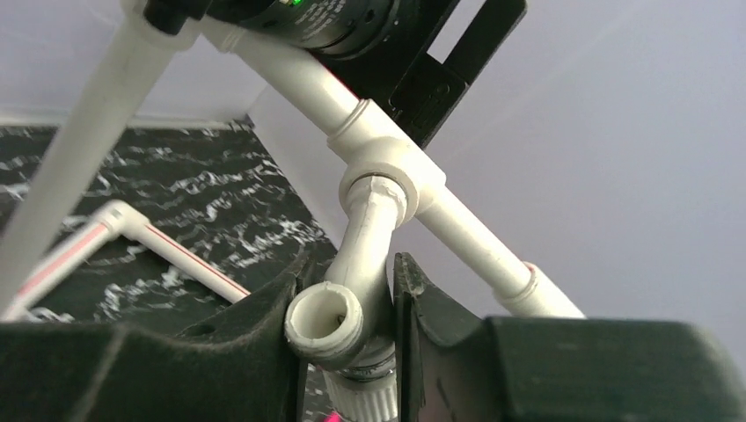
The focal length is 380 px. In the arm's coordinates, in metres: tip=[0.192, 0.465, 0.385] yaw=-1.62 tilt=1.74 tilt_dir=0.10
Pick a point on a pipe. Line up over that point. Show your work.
Pipe: at (138, 56)
Spot straight below the gripper: (353, 259)
Offset right in the image ≈ -0.113 m
Offset up in the image ≈ 0.081 m
Image right, in the arm's axes = (cos(yaw), sin(yaw)) = (cos(-1.62), sin(-1.62)) = (-0.049, -0.999)
Image up, in the arm's axes = (-sin(yaw), cos(yaw)) = (0.999, -0.049)
Move = offset right × image right + offset up × image up = -0.113 × (-0.049, -0.999) + 0.081 × (0.999, -0.049) = (0.086, 0.109) m
Target = tip + move = (0.192, 0.465) + (0.086, 0.109) = (0.278, 0.574) m
Length of the move = √(0.086² + 0.109²) = 0.139 m
Lined up before the move (within 0.02 m)? 0.139 ≥ 0.02, so no
